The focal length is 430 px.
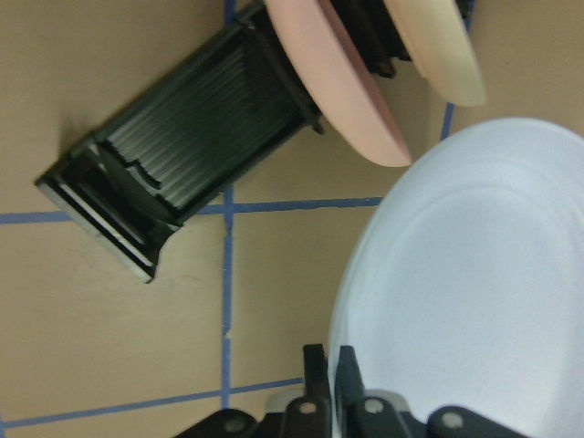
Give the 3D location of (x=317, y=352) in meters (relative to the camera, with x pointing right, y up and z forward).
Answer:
(0.006, -0.047, 0.148)

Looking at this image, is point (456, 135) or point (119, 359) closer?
point (456, 135)

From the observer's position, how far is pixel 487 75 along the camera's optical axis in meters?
0.463

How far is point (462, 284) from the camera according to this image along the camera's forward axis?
0.209 meters

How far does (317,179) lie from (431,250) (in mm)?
262

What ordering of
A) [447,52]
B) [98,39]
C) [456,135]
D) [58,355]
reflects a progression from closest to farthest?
[456,135] < [447,52] < [98,39] < [58,355]

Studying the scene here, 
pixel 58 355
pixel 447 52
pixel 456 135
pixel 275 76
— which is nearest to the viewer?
pixel 456 135

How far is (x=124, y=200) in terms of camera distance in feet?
1.285

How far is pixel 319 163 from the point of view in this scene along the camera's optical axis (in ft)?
1.469

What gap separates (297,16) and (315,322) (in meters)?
0.384

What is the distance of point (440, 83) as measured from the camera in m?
0.285

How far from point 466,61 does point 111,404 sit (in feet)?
1.661

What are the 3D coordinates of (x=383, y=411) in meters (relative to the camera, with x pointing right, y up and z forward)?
(0.021, -0.049, 0.109)

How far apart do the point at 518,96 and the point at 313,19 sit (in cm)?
35.4

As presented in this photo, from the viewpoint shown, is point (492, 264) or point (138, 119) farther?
point (138, 119)

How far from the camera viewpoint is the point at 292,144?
1.416 ft

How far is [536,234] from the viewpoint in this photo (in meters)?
0.214

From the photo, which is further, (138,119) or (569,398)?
(138,119)

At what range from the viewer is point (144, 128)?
37.8 centimetres

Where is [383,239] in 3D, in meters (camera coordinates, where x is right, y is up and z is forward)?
(0.037, -0.009, 0.187)

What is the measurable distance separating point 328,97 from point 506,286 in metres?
0.143

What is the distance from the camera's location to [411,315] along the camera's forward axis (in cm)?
20.4

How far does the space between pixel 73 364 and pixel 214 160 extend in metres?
0.275
